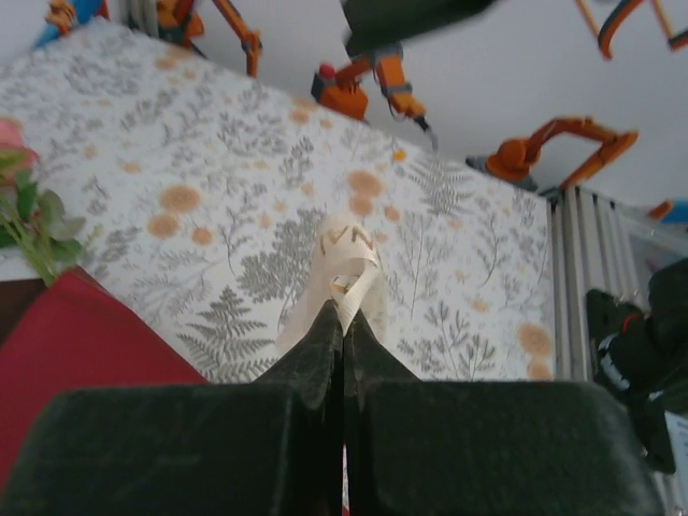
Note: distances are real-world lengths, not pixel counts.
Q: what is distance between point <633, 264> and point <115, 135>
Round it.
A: around 68 cm
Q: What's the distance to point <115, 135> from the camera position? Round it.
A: around 47 cm
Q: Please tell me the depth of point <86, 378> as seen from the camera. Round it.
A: around 28 cm
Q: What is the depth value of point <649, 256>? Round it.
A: around 59 cm
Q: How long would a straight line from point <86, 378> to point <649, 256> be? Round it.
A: around 69 cm
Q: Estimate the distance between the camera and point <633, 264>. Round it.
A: around 57 cm
